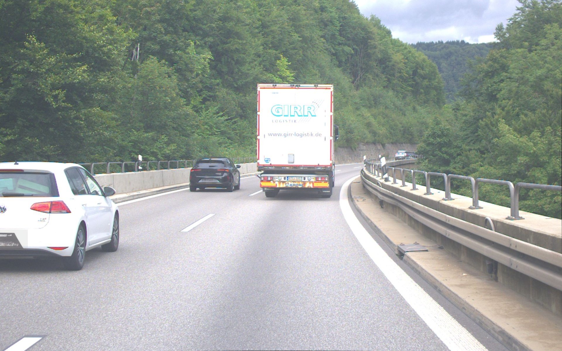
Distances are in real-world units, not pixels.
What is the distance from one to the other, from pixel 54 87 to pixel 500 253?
2695 cm

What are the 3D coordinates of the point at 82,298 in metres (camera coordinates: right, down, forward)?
(-2.11, 1.35, 10.81)

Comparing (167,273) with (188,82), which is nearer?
(167,273)

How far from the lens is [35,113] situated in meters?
37.1

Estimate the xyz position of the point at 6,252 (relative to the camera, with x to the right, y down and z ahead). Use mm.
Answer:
(-3108, 914, 11452)

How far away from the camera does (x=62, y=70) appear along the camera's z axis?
3647 centimetres

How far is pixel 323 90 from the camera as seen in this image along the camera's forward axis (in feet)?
108

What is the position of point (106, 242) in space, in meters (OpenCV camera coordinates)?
(-2.46, 1.01, 14.34)

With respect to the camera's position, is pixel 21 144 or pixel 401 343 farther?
pixel 21 144

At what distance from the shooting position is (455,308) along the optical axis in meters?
10.3

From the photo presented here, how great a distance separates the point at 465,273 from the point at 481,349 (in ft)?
14.1

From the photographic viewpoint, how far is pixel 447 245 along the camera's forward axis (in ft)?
51.2

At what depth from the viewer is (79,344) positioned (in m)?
8.05

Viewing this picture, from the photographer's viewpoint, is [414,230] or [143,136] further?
[143,136]

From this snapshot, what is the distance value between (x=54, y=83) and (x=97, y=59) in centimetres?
364

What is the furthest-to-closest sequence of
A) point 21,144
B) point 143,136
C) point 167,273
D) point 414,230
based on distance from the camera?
point 143,136
point 21,144
point 414,230
point 167,273

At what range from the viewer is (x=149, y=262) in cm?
1428

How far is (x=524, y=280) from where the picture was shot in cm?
1024

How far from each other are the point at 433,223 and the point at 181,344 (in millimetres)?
8562

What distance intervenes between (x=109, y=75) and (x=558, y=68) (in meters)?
41.8

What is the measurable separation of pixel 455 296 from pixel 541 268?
1834mm

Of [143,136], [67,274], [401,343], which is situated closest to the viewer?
[401,343]

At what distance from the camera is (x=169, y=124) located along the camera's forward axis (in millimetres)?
60047
